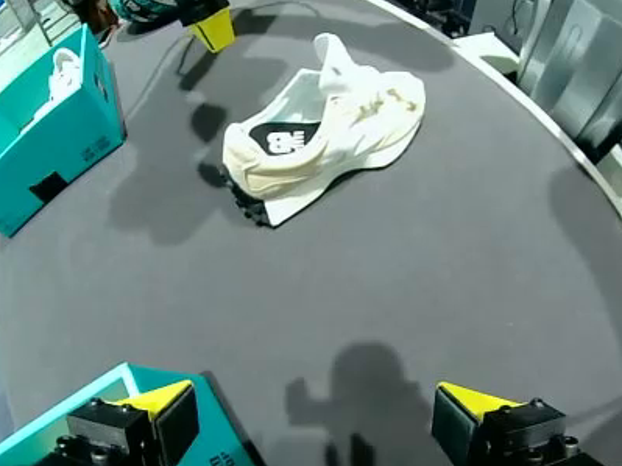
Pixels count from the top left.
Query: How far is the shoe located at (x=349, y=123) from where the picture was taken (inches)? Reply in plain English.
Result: It's roughly 13.1 inches from the lens.
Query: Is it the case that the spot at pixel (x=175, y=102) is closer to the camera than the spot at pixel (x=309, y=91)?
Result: no
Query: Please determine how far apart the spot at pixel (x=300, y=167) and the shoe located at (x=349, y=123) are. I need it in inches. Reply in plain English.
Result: roughly 2.8 inches
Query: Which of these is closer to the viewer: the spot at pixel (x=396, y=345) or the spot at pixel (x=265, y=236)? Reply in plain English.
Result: The closer one is the spot at pixel (x=396, y=345).
